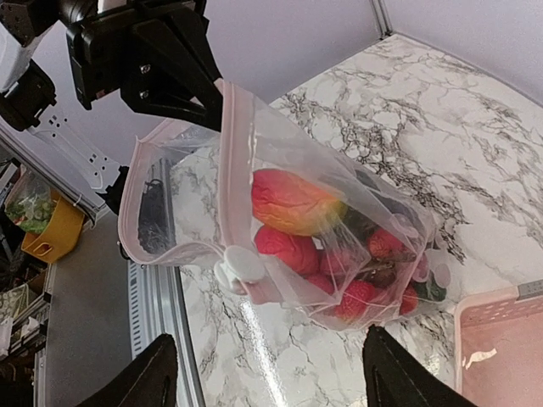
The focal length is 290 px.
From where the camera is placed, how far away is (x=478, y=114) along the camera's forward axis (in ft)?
1.275

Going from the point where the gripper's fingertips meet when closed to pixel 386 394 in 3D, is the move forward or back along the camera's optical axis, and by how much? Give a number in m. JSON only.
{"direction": "back", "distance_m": 0.017}

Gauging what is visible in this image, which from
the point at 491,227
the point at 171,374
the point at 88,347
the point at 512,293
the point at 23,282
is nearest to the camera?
the point at 171,374

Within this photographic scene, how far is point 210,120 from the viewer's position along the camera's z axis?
0.526ft

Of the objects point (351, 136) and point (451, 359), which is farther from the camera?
point (351, 136)

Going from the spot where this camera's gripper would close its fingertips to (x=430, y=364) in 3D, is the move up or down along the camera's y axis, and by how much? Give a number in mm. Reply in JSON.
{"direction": "down", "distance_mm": 124}

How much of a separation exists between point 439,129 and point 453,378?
37.1 cm

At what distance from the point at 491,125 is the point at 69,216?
1.044 meters

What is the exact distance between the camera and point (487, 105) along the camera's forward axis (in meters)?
0.389

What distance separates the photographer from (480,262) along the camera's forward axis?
279 mm

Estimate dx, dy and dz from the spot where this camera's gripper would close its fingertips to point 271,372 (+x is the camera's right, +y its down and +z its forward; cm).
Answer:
(0.8, 16.3, 23.2)

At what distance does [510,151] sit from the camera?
0.327 m

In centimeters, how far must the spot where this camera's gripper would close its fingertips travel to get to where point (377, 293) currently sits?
15.0

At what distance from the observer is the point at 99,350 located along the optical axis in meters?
0.476

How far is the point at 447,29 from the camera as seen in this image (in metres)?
0.482

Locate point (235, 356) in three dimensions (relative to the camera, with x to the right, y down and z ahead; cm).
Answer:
(-4.0, 21.1, 35.9)

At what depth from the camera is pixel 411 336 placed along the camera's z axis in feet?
0.907

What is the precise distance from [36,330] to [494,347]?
3.211 ft

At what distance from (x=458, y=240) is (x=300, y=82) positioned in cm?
58.8

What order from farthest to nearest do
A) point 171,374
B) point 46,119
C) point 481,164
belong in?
point 46,119, point 481,164, point 171,374

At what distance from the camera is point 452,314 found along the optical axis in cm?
26.6

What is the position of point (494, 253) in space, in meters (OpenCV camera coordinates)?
(0.278, 0.063, 0.275)

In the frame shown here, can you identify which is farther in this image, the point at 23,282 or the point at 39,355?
the point at 23,282

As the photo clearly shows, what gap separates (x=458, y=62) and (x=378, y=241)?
1.741 ft

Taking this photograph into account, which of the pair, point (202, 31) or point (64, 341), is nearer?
point (202, 31)

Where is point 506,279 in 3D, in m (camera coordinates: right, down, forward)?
(0.281, 0.091, 0.251)

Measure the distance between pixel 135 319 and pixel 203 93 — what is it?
0.481m
